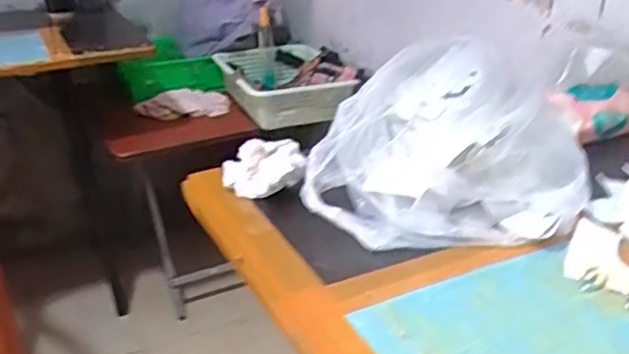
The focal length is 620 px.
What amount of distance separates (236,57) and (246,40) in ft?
0.294

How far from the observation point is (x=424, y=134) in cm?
69.0

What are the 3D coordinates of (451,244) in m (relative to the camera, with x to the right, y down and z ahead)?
(0.130, 0.064, 0.584)

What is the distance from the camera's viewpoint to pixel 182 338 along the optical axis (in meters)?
1.727

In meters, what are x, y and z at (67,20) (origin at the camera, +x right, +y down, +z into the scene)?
(-0.879, -0.557, 2.230)

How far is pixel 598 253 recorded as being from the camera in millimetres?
565

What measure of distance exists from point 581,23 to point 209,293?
1.354 meters

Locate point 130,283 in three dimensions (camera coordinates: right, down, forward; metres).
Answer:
(-0.772, 0.448, 2.616)

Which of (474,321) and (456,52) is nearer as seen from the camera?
(474,321)

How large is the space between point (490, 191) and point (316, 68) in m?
1.256

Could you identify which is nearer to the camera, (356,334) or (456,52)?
(356,334)

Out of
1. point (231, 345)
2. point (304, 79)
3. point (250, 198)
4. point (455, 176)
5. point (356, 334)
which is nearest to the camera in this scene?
point (356, 334)

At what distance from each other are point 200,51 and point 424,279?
1.923 meters

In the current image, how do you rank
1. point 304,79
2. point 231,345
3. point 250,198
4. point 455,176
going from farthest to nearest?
point 304,79, point 231,345, point 250,198, point 455,176

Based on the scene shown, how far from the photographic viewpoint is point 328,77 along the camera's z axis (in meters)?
1.719

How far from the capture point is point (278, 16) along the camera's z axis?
7.117ft

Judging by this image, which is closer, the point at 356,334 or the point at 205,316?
the point at 356,334

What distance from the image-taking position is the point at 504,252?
0.580 metres

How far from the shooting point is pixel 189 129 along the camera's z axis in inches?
70.33

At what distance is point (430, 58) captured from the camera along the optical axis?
744 millimetres

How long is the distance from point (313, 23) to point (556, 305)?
1.573m

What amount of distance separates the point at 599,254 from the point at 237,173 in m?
0.395

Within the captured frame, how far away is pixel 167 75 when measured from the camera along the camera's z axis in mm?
2104
